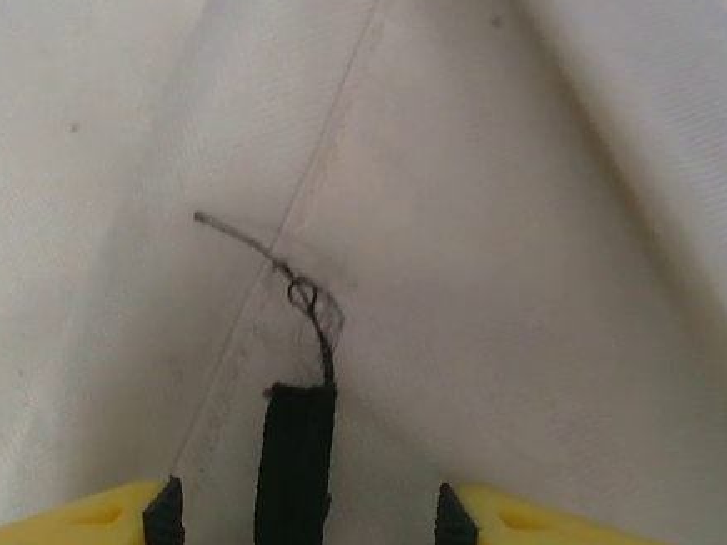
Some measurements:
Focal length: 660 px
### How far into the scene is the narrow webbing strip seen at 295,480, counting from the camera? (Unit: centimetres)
10.7 cm.

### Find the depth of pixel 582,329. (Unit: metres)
0.114 m.

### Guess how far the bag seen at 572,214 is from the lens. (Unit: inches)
4.5 in.

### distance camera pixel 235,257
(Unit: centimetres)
10.9 cm.

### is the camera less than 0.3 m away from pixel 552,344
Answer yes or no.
Yes.

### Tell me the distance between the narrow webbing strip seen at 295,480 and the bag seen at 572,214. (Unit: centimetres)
6.5 cm.

